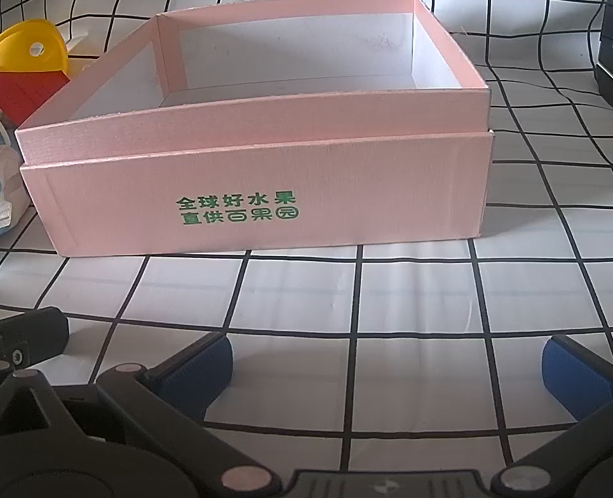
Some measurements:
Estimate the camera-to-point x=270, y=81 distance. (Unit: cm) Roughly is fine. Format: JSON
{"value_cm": 34}
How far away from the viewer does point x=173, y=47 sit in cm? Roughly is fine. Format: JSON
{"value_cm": 33}
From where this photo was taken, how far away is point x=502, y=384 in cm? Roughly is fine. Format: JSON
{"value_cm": 14}
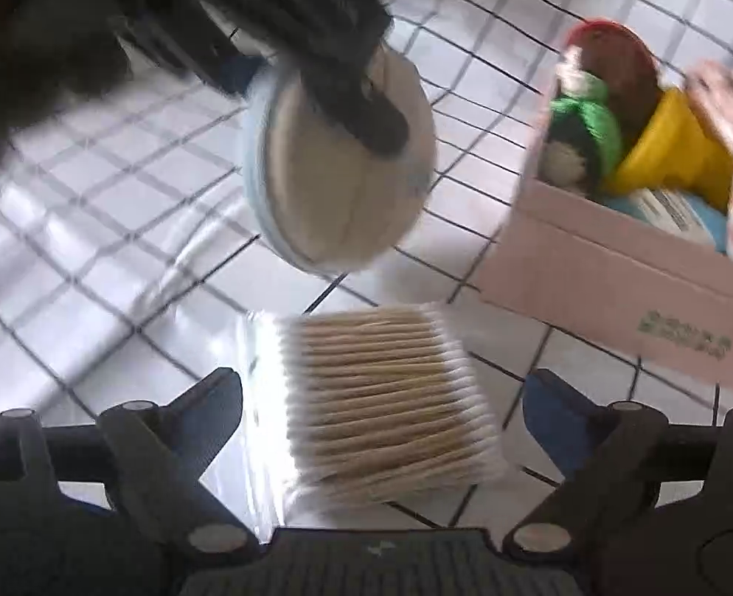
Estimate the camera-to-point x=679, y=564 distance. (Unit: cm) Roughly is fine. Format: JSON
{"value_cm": 5}
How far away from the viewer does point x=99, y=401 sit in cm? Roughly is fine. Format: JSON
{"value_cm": 20}
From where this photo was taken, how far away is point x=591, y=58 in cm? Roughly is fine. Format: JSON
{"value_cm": 29}
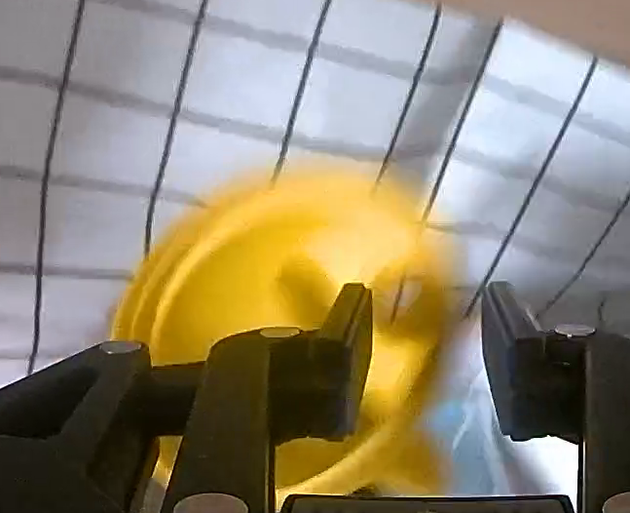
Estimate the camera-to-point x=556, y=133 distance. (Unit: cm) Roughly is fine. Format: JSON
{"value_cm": 34}
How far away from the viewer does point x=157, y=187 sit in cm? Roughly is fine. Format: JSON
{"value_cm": 31}
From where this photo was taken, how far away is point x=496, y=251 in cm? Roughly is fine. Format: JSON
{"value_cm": 37}
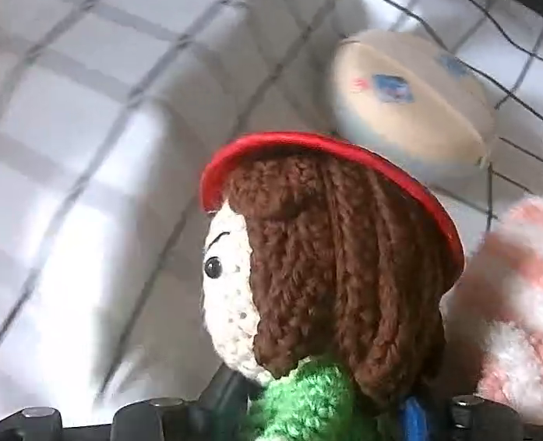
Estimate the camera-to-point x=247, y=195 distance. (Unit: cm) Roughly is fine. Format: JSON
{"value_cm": 12}
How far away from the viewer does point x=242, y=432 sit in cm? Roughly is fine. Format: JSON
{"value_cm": 10}
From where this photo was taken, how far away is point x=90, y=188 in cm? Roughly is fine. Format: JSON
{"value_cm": 18}
